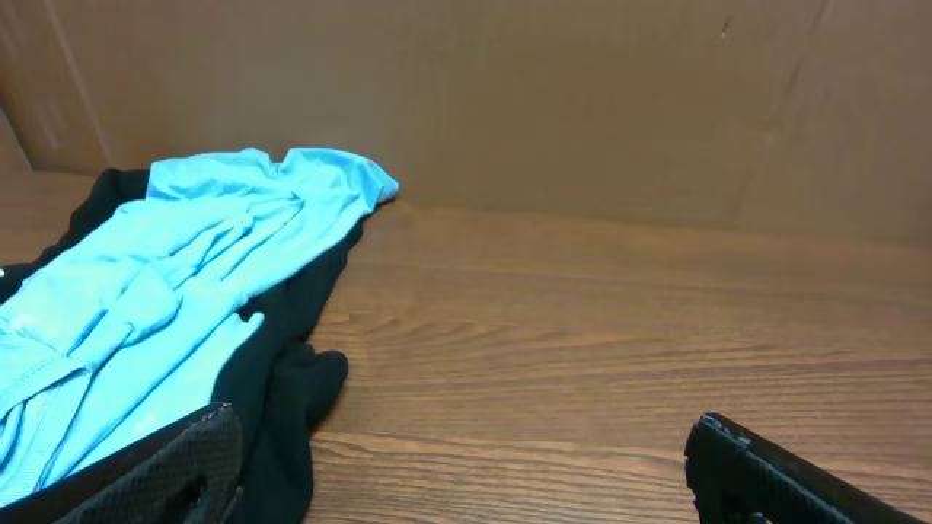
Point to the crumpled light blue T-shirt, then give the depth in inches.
(174, 277), 14 inches
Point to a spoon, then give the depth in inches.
no spoon in this image
